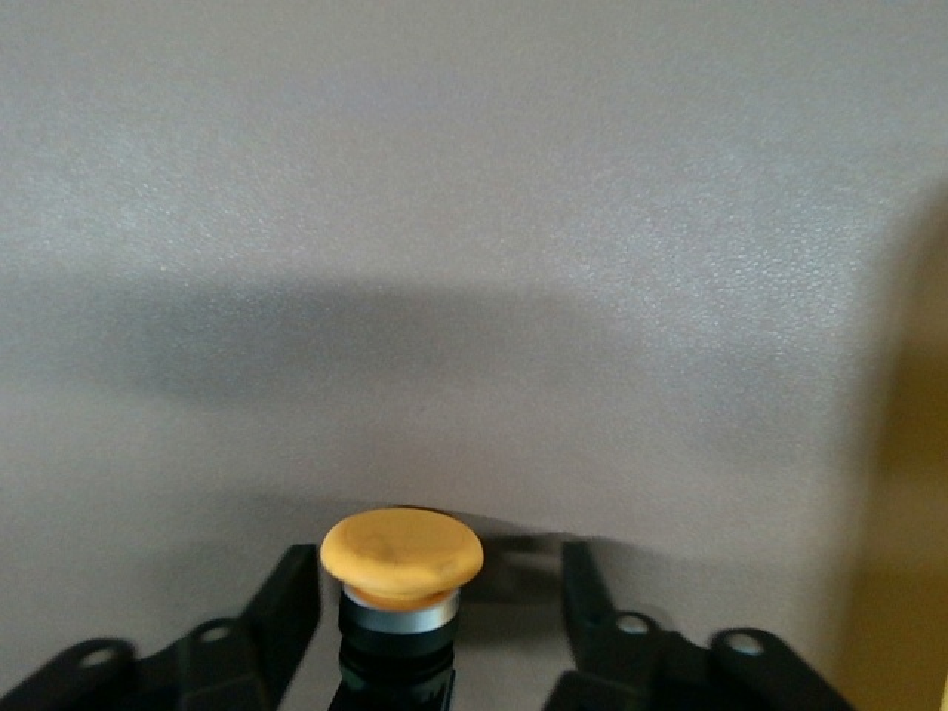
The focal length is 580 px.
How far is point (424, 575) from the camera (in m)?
0.125
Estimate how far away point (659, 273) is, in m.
0.146
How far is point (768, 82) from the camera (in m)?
0.140
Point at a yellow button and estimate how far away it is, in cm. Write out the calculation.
Pixel: (403, 559)
Edge pixels: (322, 559), (482, 559)
Apparent size = 482 - 322 = 160 px
True size ≈ 3.7 cm
Distance = focal length · true size / apparent size = 580 · 3.7 / 160 = 13.4 cm
